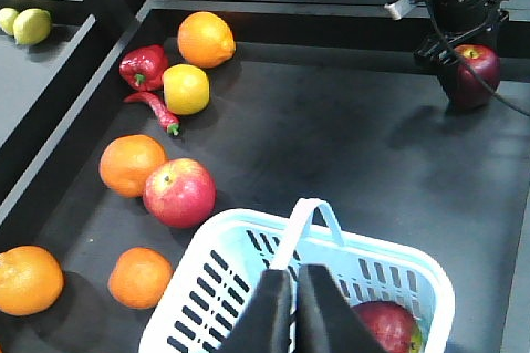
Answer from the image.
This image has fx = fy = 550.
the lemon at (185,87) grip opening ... 7.1 centimetres
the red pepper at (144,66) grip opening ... 8.3 centimetres
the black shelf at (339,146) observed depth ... 79.5 centimetres
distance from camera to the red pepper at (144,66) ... 93.9 centimetres
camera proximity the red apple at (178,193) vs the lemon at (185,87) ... The red apple
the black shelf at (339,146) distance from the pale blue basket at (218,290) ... 29.2 centimetres
